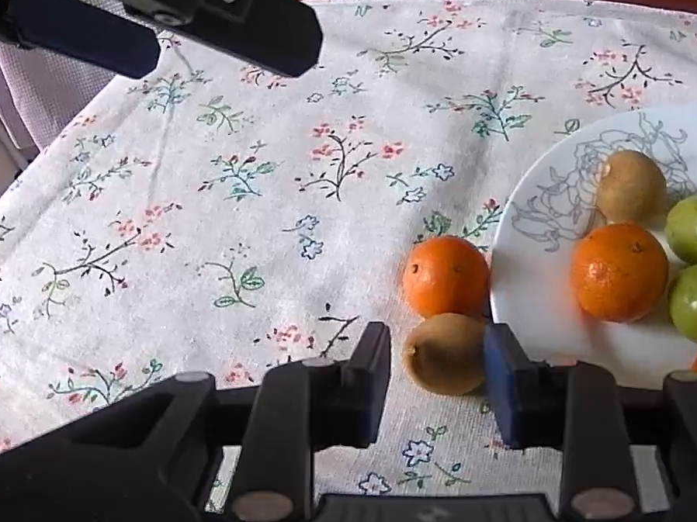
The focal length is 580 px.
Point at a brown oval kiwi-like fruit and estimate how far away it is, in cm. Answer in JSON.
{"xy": [444, 353], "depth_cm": 16.8}
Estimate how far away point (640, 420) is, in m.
0.086
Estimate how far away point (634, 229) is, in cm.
18.4
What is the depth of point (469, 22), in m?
0.345
